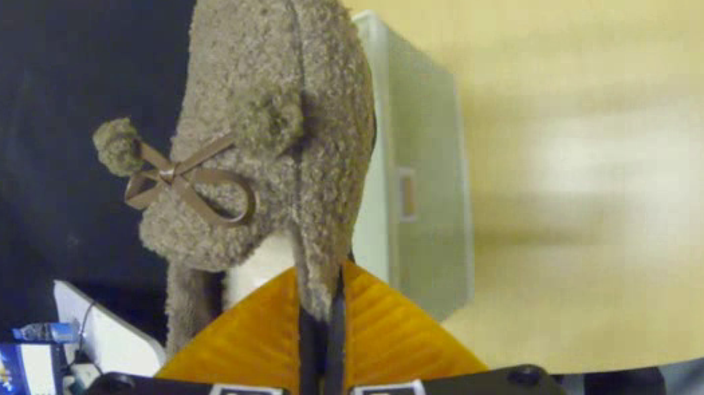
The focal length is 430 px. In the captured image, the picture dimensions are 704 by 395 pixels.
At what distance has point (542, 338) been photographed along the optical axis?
15.17 inches

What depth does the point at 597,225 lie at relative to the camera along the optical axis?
357 mm

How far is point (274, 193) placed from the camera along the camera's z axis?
4.82 inches

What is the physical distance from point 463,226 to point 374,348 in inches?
12.40

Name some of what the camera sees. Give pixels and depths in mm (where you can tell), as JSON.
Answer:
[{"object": "fuzzy brown slipper", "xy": [263, 110]}, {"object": "wooden table", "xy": [625, 4], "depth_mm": 316}, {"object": "pale green storage box", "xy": [417, 164], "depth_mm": 313}]

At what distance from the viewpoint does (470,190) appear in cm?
42.3

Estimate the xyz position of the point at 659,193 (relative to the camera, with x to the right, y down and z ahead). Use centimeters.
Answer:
(27.8, 1.9, 32.1)

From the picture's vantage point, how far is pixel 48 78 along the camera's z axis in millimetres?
745

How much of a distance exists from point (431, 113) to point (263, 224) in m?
0.25

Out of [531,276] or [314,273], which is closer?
[314,273]

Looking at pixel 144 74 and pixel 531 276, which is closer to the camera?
pixel 531 276

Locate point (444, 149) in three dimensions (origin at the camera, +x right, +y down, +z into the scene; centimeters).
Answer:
(7.9, -4.5, 36.4)

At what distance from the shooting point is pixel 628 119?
0.33 metres

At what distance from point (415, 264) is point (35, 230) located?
3.071 ft

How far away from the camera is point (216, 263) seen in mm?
129

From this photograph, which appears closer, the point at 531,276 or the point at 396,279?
the point at 396,279

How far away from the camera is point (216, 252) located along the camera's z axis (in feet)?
0.42

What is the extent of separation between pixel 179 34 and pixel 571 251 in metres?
1.05
